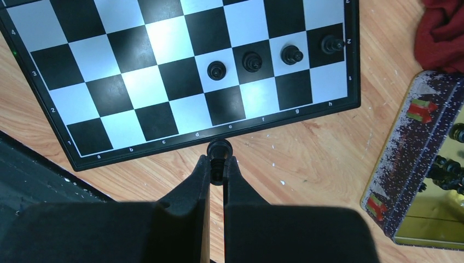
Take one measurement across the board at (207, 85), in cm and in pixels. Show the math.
Actual span: about 28.5 cm
Endpoints: (30, 85), (359, 85)
Span in the image = 359 - 30 = 329 px
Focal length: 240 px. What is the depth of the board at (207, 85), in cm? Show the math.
Depth = focal length * actual span / span in the image = 240 * 28.5 / 329 = 20.8 cm
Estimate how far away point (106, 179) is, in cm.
24.7
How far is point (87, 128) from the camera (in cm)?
21.0
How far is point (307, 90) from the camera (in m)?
0.211
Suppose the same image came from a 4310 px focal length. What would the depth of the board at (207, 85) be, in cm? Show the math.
Depth = focal length * actual span / span in the image = 4310 * 28.5 / 329 = 373.4 cm
